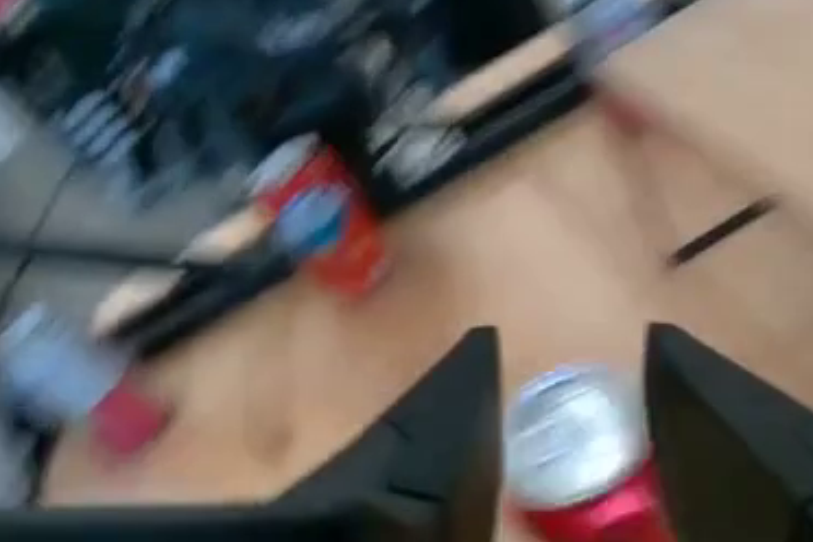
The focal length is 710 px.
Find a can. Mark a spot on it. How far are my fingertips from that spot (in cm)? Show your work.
Where the fingertips would meet: at (571, 362), depth ≈ 10.9 cm
Can: at (307, 189), depth ≈ 51.6 cm
Ahead = object depth − fingertip depth = 51.6 − 10.9 = 40.7 cm
Right of the fingertips ≈ -15.2 cm
Down from the fingertips ≈ -5.6 cm
Distance = √(ahead² + right² + down²) = √(40.7² + (-15.2)² + (-5.6)²) = 43.8 cm
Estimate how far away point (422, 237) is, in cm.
60.8
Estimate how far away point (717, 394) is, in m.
0.081
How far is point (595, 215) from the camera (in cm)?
52.7
